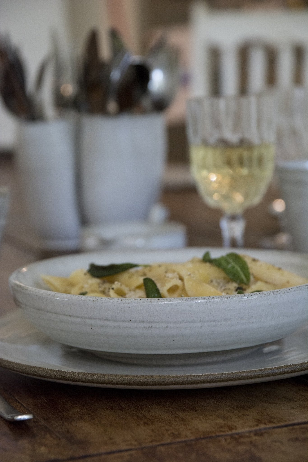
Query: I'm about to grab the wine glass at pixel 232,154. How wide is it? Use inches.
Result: roughly 3.0in
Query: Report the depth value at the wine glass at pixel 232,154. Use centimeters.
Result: roughly 82.6cm
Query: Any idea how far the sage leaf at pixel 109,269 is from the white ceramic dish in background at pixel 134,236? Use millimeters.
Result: roughly 258mm
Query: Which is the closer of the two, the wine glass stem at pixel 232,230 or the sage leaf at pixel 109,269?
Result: the sage leaf
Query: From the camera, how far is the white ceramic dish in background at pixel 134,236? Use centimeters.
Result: roughly 86.8cm
